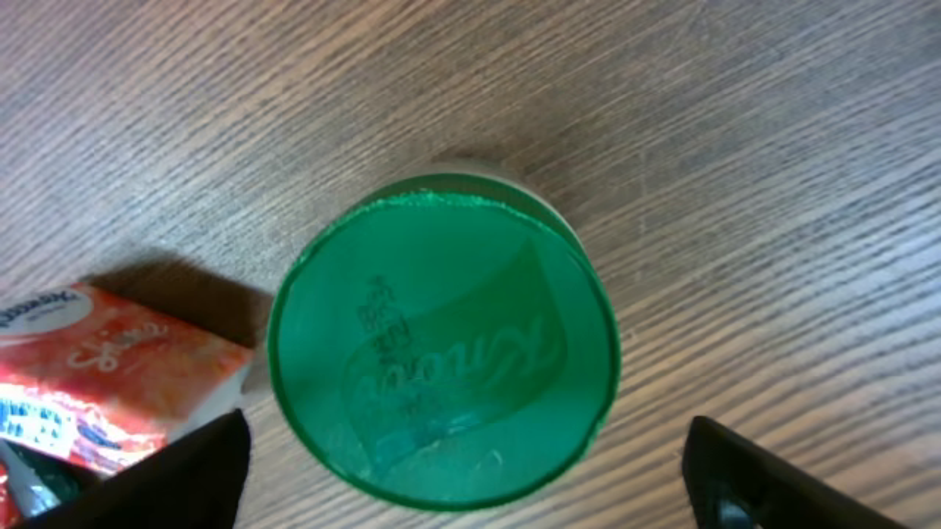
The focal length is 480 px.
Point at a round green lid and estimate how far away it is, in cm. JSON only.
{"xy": [446, 350], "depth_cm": 9.0}
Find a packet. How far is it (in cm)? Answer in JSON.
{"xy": [119, 376], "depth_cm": 14.0}
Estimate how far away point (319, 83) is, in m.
0.156
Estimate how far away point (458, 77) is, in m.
0.152
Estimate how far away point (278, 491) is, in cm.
20.1
